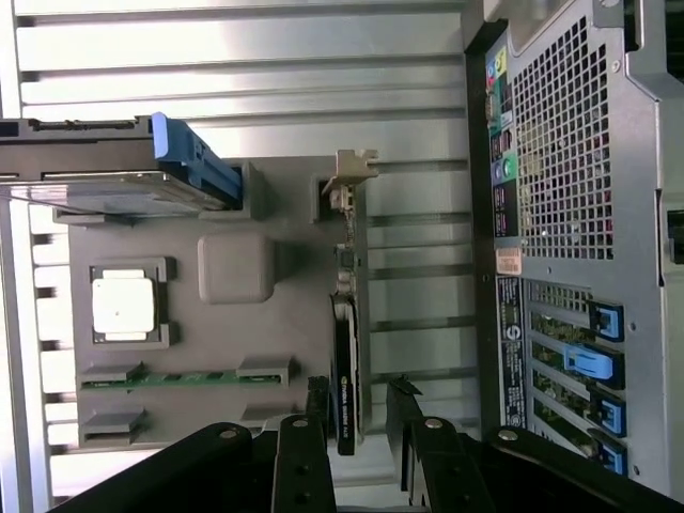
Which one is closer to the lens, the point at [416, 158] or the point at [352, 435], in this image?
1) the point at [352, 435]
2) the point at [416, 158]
1

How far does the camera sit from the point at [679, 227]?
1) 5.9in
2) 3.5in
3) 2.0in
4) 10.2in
1

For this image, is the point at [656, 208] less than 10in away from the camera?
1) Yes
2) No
1

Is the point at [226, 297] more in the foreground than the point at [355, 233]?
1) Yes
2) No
1

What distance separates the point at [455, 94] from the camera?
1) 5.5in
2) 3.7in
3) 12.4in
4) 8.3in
3

